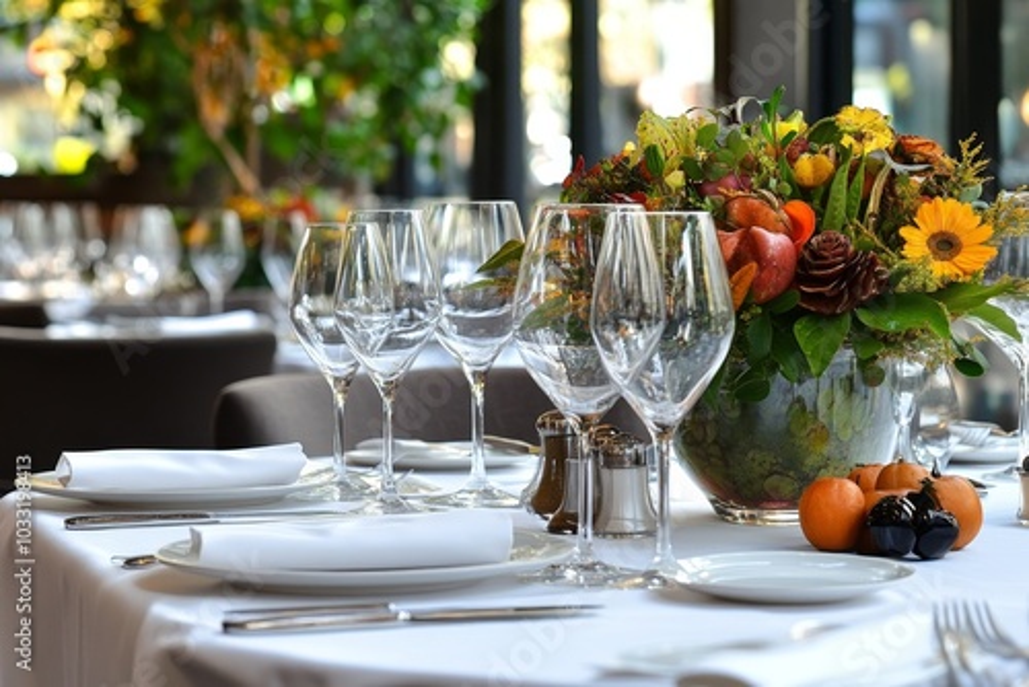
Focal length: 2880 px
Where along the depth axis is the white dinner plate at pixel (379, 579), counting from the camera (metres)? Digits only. 1.78
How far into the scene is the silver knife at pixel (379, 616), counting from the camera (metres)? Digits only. 1.72
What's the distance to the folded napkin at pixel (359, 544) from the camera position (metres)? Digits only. 1.81
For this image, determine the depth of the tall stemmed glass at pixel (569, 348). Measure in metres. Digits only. 1.87
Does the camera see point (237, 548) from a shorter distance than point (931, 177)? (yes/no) yes
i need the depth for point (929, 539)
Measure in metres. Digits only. 1.92
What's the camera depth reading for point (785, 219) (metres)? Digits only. 2.06
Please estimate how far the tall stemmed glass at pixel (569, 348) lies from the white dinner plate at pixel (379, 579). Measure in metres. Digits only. 0.20
